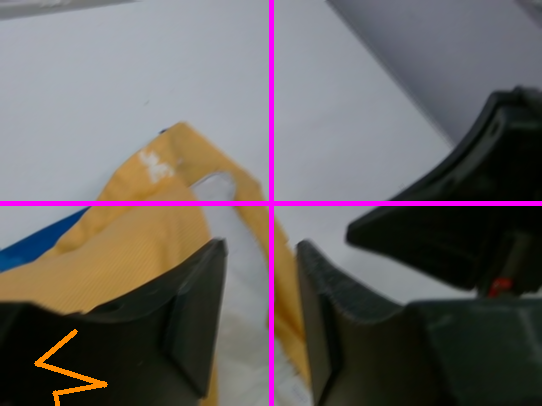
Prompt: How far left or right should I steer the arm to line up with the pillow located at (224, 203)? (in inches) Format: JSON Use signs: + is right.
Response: {"right_in": -1.4}

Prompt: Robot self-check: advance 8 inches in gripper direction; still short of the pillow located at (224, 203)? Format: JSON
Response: {"estimate": false}

